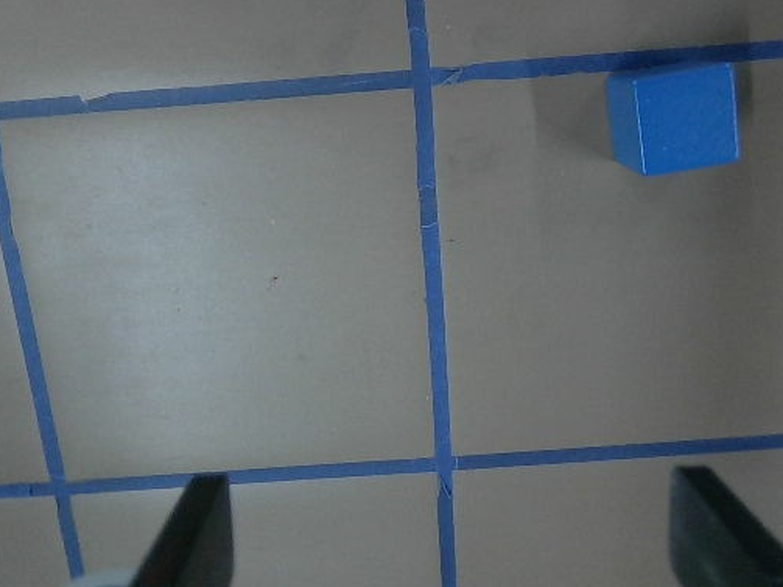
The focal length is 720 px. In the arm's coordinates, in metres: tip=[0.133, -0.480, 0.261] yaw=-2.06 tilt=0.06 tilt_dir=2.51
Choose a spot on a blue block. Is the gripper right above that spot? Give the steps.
Blue block: at (674, 123)
Spot straight below the gripper: (417, 248)
Error right in the image ≈ 0.126 m
Error up in the image ≈ 0.070 m
Image right, in the arm's axes = (cos(yaw), sin(yaw)) = (cos(-2.06), sin(-2.06)) = (-0.470, -0.883)
Image up, in the arm's axes = (-sin(yaw), cos(yaw)) = (0.883, -0.470)
Move = error right * image right + error up * image up = 0.126 * (-0.470, -0.883) + 0.070 * (0.883, -0.470) = (0.003, -0.144) m
New position = tip + move = (0.133, -0.480) + (0.003, -0.144) = (0.136, -0.624) m
Length of the move = sqrt(0.003^2 + (-0.144)^2) = 0.144 m
Lined up (within 0.02 m)? 0.144 >= 0.02, so no
